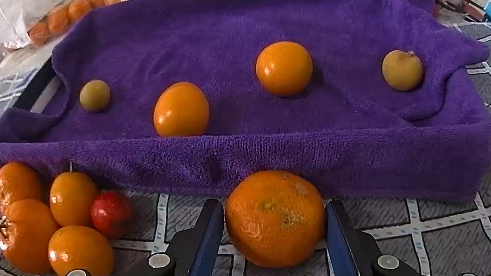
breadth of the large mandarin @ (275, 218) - 3.9 cm
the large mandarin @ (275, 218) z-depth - 10.2 cm
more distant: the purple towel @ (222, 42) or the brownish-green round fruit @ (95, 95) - The purple towel
